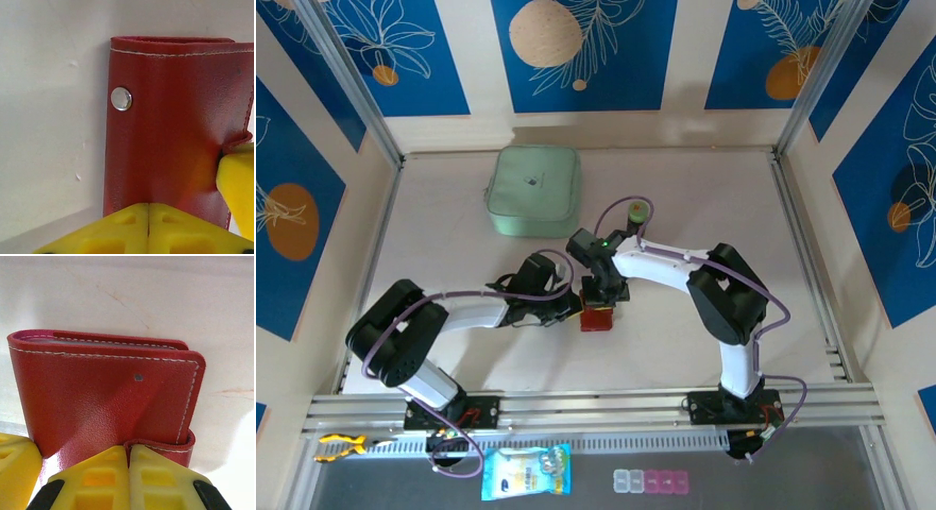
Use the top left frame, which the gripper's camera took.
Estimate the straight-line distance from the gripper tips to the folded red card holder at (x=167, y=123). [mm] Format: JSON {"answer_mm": 31}
